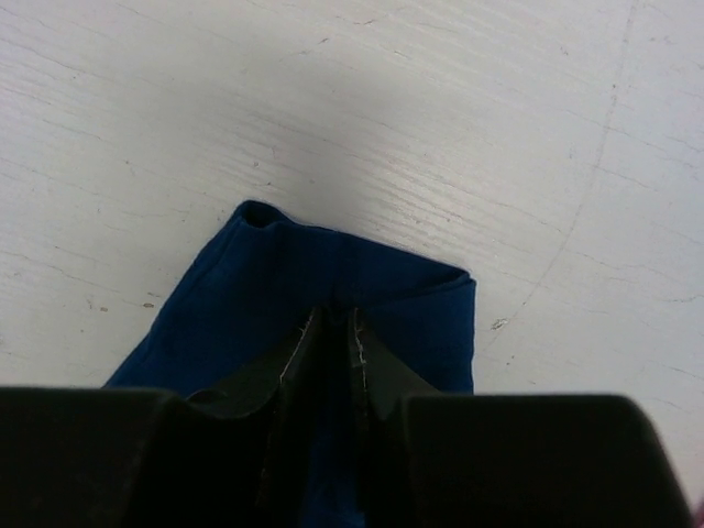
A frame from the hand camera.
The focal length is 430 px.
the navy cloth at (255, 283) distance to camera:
14.5 cm
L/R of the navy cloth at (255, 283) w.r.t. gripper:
left
